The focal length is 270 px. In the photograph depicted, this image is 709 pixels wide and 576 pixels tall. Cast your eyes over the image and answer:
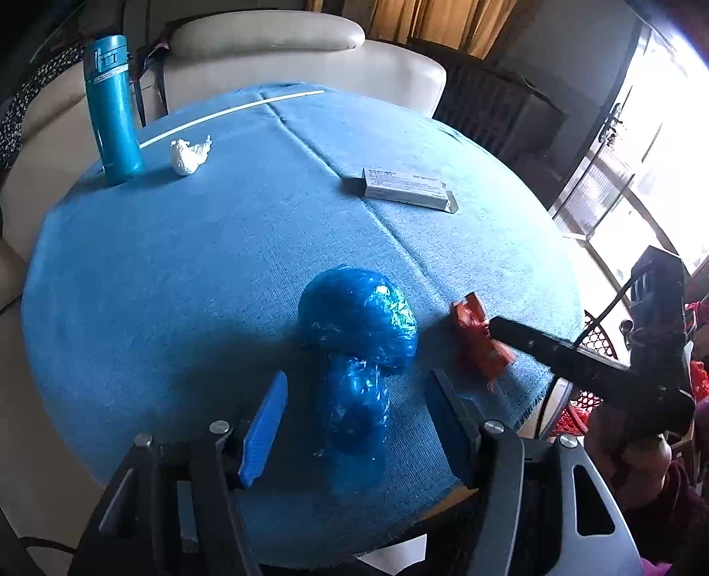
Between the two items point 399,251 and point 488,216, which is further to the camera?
point 488,216

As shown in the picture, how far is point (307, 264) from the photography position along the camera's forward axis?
0.221 metres

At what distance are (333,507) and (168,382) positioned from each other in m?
0.131

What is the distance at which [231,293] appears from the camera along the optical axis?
0.193 meters

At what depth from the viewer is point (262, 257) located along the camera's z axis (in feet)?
0.712

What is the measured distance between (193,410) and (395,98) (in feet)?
3.054

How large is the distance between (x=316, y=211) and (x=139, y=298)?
0.187 m

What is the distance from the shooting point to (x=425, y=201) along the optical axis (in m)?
0.296

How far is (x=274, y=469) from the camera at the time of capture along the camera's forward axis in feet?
0.439

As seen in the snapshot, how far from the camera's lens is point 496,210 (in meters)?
0.349

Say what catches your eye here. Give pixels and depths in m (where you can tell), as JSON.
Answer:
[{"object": "blue cloth", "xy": [177, 275], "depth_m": 0.191}, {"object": "upright teal flask", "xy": [113, 111]}, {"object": "flat grey carton", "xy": [408, 188], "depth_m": 0.291}, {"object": "crumpled white tissue", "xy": [191, 155], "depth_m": 0.253}, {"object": "cream sofa", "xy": [275, 49]}]

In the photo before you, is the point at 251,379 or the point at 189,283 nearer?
the point at 251,379

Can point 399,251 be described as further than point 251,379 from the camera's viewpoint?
Yes

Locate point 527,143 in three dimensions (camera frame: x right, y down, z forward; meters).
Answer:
(1.299, -1.209, 1.466)

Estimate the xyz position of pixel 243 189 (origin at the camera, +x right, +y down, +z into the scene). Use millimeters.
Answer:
(-121, -126, 264)

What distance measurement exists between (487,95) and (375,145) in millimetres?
1862

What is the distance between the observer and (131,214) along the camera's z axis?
218 mm

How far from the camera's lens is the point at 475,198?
0.352m
